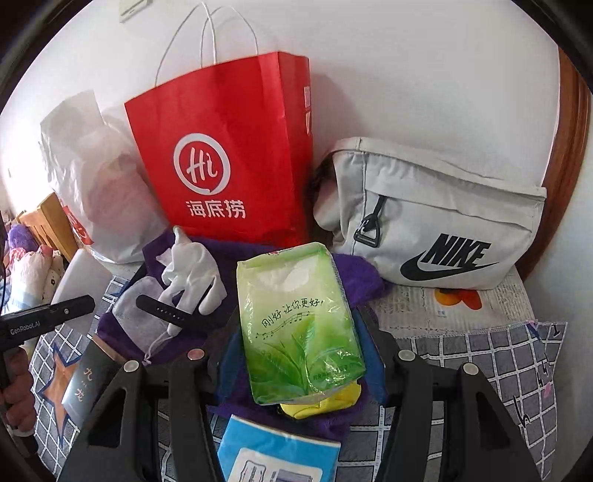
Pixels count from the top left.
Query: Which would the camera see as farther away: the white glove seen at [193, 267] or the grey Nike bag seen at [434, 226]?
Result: the white glove
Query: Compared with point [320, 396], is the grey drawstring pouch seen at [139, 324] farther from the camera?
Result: yep
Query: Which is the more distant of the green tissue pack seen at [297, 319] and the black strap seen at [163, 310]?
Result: the black strap
